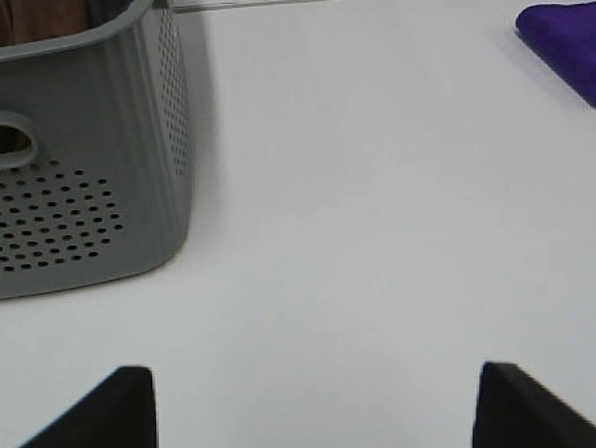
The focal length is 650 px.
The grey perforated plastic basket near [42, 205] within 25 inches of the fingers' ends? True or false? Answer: true
